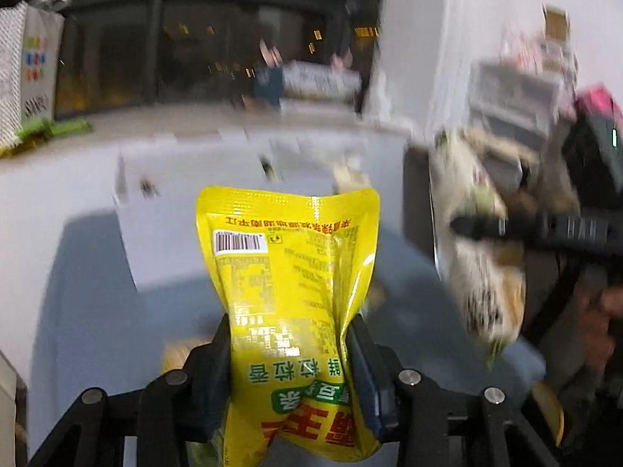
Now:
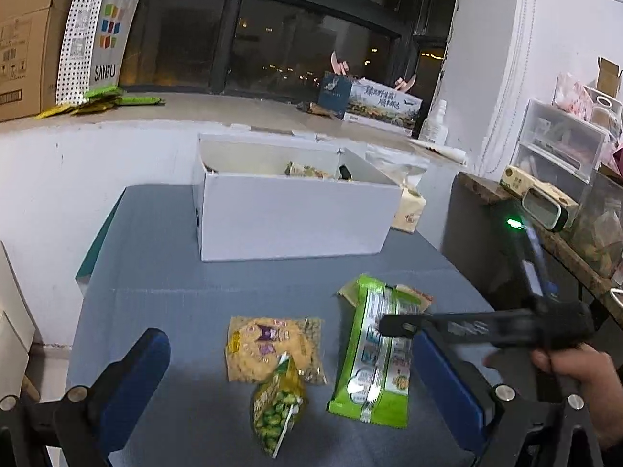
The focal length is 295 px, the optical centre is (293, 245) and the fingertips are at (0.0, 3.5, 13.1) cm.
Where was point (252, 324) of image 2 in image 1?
[181, 351]
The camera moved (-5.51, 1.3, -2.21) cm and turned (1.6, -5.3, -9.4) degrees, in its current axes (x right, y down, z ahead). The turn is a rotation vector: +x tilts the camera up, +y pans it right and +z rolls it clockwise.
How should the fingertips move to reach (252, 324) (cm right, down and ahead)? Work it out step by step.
Match in image 1: (181, 351)
Lens distortion: too large to triangulate
Depth ≈ 27.5 cm
Right of the camera ≈ -4.0 cm
Down from the camera ≈ 7.7 cm
Offset = (right, down, depth) − fingertips = (-4.0, 7.7, 27.5) − (0.0, 3.5, 13.1) = (-4.0, 4.2, 14.4) cm
If I closed now, would that point be between the fingertips? no
